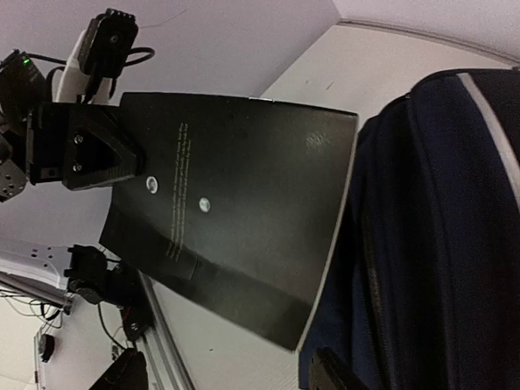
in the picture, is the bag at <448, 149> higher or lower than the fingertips higher
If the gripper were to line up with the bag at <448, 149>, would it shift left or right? right
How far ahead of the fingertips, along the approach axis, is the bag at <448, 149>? 6.9 centimeters
